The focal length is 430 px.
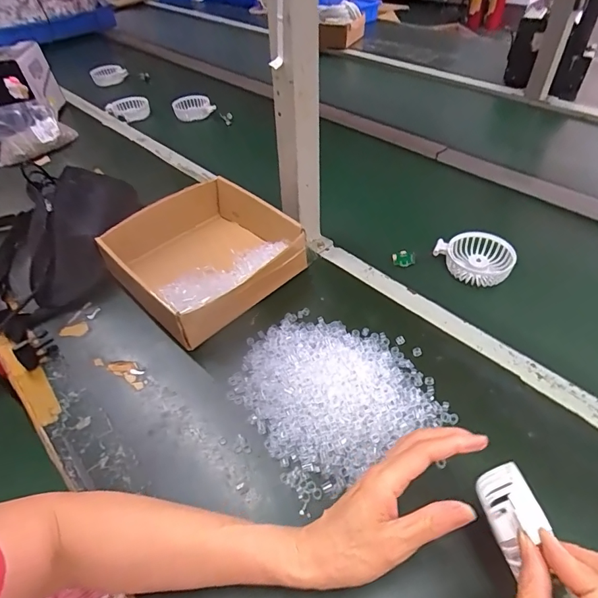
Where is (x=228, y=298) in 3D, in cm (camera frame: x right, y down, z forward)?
(-8.1, 0.0, 49.0)

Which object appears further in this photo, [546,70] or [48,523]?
[546,70]

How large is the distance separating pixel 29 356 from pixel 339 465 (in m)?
0.379

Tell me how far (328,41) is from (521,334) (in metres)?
1.128

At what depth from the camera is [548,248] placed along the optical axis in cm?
73.4

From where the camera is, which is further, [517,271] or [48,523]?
[517,271]

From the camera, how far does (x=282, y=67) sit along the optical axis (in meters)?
0.478

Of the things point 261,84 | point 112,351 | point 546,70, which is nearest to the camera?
point 112,351

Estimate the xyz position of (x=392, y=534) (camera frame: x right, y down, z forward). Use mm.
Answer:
(63, 157, 284)

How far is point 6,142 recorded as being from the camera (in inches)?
33.90

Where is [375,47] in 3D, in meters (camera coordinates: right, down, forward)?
(0.256, -0.840, 1.417)

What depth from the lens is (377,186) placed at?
791 millimetres

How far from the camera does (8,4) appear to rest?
1.473m

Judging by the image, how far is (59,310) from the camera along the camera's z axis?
563 mm

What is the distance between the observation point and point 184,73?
1.320 meters

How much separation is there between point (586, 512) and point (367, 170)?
65.1 centimetres

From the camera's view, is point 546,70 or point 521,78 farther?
point 521,78

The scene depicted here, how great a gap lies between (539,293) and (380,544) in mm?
451

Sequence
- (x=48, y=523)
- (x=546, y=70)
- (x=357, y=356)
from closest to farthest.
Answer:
1. (x=48, y=523)
2. (x=357, y=356)
3. (x=546, y=70)

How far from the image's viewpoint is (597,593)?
0.721 ft

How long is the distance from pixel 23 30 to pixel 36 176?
1.287 meters

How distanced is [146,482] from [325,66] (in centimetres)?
129.3

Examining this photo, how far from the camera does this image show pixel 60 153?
903mm
